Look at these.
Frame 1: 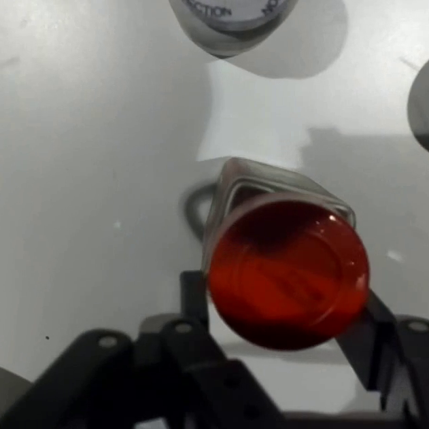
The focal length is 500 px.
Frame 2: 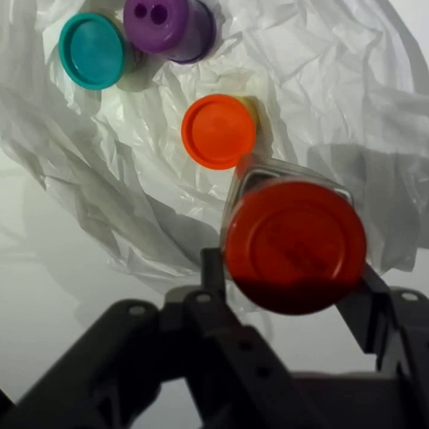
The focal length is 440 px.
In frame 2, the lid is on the right.
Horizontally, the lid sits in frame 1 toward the right.
